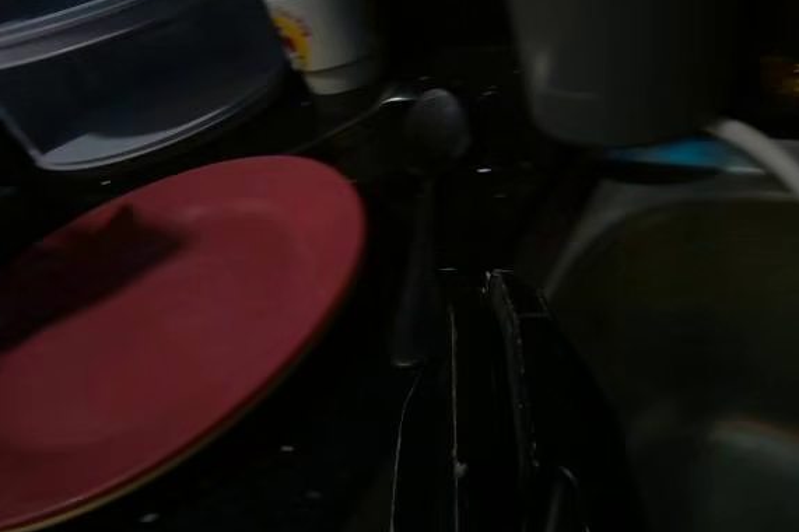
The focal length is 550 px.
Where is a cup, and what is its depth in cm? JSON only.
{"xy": [321, 10], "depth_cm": 40.0}
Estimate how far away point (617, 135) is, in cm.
28.4
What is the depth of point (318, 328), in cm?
19.4
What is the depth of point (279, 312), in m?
0.23
